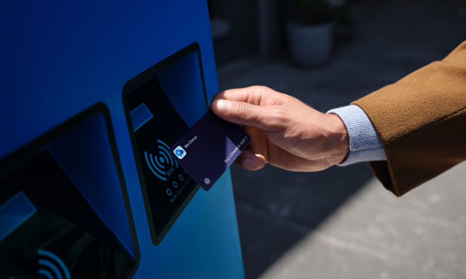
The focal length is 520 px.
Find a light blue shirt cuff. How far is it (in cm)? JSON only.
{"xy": [360, 136], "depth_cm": 60.0}
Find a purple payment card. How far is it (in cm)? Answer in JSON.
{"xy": [209, 148], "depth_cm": 47.3}
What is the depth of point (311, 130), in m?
0.570
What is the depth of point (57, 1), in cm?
34.0
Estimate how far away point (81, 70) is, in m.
0.355
